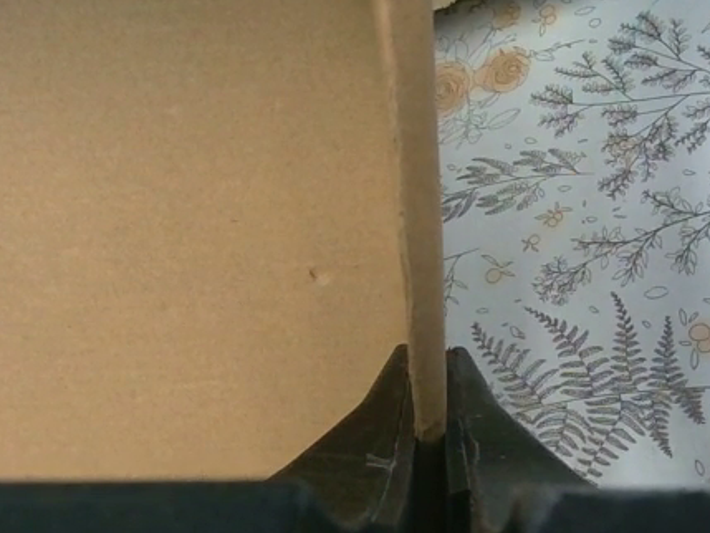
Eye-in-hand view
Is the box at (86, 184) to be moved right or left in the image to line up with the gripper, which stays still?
Right.

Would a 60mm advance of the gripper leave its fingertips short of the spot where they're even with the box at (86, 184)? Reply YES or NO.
NO.

